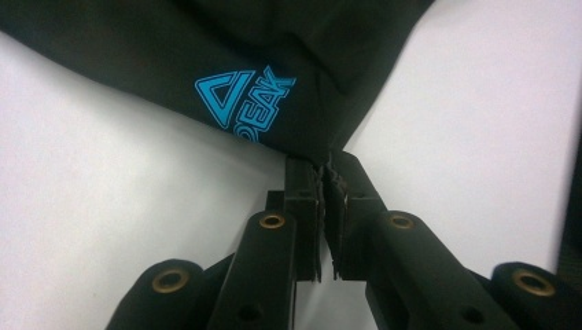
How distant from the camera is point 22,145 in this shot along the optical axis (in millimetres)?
126

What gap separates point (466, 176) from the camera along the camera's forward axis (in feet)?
0.389

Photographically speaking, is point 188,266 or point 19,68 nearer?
point 188,266

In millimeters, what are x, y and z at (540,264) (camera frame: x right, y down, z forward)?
(90, 36, 107)

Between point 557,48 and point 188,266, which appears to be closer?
point 188,266

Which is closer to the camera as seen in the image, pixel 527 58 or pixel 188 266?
pixel 188 266

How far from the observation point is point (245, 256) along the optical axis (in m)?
0.061

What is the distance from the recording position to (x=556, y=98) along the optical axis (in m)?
0.131

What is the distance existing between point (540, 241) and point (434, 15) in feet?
0.370

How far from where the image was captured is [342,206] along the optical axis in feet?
0.253

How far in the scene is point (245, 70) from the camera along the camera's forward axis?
4.14 inches

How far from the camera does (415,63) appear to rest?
0.139 metres

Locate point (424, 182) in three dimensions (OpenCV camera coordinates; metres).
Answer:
(0.053, 0.007, 0.118)

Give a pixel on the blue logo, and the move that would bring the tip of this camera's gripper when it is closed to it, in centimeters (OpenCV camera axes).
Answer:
(243,103), offset (-2.6, -2.2, -1.2)

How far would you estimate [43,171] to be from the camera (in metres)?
0.122

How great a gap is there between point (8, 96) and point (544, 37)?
0.253m
